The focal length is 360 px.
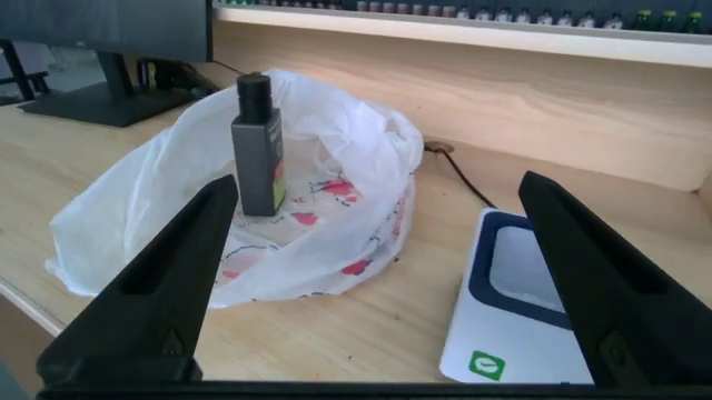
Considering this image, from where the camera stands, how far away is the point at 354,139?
0.466 metres

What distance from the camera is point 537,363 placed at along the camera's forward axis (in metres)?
0.189

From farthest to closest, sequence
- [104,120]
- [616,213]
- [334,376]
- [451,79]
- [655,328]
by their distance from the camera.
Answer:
[104,120] → [451,79] → [616,213] → [334,376] → [655,328]

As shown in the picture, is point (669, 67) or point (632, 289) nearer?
point (632, 289)

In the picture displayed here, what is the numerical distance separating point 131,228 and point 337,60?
45.6 centimetres

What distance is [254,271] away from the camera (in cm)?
25.6

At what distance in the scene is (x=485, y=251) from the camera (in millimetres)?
243

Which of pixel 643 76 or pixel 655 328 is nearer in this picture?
pixel 655 328

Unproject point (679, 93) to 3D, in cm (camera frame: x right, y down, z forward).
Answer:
(39.0, -13.0, 41.9)

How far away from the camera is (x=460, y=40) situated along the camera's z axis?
0.429 meters

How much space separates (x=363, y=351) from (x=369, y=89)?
47.6cm

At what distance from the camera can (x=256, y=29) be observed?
26.61 inches

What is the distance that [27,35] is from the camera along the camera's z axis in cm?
68.4

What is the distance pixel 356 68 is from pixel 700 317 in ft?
1.988

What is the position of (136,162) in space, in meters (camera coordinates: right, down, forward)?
(-0.199, -0.039, 0.340)

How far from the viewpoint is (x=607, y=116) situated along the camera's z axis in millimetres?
465

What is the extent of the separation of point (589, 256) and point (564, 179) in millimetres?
457

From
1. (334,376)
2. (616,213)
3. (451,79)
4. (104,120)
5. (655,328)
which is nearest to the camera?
(655,328)

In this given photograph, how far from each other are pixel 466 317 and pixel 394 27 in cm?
38.2

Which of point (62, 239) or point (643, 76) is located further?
point (643, 76)

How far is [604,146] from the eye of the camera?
0.481 meters

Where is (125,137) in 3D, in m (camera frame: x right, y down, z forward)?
(-0.368, -0.110, 0.597)

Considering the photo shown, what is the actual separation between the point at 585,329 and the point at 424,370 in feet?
0.580
